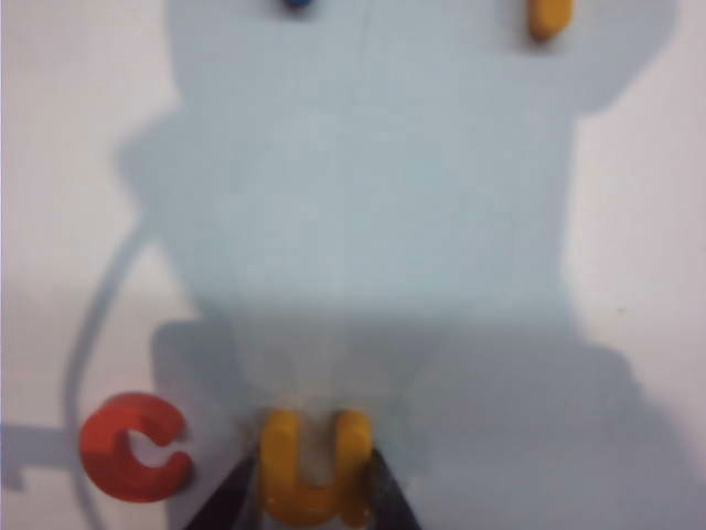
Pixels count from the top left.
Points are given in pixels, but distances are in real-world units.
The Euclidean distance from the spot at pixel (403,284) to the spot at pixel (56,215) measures 2.7 inches.
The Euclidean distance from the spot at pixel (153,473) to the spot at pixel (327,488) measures 1.6 inches.
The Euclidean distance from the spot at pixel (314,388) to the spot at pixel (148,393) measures 1.4 inches.
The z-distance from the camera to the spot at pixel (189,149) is 3.7 inches.
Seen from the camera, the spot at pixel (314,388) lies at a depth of 4.1 inches.
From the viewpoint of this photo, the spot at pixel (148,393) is 4.2 inches away.
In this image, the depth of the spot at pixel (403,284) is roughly 3.7 inches.
